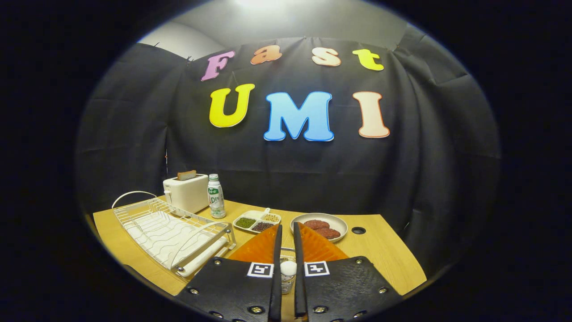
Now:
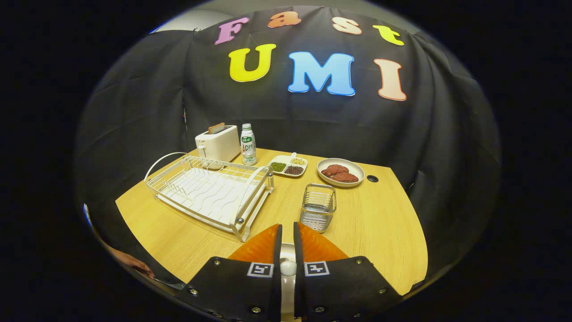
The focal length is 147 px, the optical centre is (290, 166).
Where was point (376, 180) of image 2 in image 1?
[363, 231]
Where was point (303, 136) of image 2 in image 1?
[279, 188]
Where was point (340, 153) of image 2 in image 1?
[320, 206]
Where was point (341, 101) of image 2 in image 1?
[319, 148]
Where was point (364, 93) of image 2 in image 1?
[344, 136]
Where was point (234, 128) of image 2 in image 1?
[205, 177]
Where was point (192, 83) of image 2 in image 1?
[176, 123]
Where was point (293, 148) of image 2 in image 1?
[269, 202]
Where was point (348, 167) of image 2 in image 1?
[329, 222]
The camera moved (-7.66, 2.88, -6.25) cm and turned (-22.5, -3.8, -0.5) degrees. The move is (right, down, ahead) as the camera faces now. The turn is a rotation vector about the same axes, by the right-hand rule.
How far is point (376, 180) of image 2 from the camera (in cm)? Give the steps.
Match in image 1: (363, 231)
Lens distortion: too large to triangulate
Depth ~ 54.3 cm
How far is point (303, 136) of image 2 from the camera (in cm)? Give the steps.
Match in image 1: (279, 188)
Lens distortion: too large to triangulate
Depth ~ 76.6 cm
